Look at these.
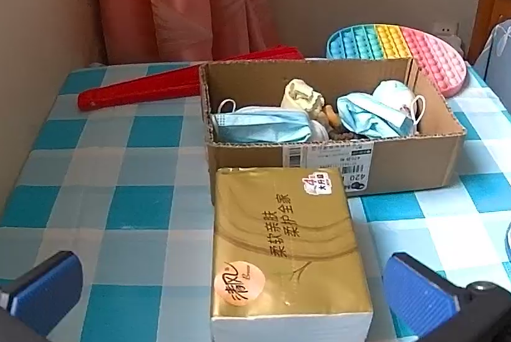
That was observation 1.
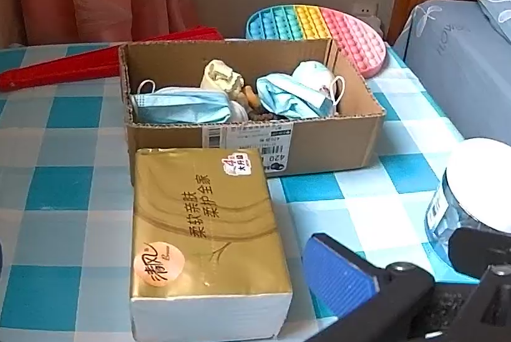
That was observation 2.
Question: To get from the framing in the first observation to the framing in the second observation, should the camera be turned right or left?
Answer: right

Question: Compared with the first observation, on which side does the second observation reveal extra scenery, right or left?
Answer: right

